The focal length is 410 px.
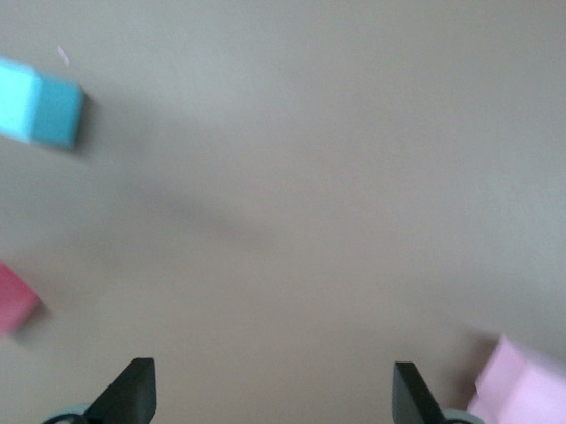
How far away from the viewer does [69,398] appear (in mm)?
472

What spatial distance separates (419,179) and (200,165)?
0.713 ft

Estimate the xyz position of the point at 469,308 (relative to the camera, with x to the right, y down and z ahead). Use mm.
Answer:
(183, 95, 385)

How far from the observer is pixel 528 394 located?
31.9 centimetres

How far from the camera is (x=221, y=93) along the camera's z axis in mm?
407

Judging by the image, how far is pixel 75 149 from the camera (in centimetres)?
44.0

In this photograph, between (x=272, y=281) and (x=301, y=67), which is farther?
(x=272, y=281)

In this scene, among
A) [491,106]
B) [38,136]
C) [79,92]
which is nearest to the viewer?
[491,106]

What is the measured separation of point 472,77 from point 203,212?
0.288 m

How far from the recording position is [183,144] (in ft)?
1.373

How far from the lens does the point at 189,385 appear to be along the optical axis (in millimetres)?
445

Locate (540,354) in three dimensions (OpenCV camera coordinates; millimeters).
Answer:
(253, 140, 377)

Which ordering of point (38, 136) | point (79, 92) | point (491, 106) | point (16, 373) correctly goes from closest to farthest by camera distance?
point (491, 106) → point (38, 136) → point (79, 92) → point (16, 373)

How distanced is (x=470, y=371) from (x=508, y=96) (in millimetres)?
268

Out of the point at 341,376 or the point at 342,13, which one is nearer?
the point at 342,13

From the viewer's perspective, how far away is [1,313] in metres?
0.424

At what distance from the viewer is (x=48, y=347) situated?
470mm

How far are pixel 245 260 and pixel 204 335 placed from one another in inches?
3.81

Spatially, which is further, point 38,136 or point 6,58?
point 6,58

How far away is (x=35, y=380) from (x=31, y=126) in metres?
0.299

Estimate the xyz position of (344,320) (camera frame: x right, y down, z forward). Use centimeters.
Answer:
(6.3, 11.1, 40.7)

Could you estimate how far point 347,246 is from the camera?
400mm

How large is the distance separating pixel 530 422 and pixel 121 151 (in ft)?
1.506
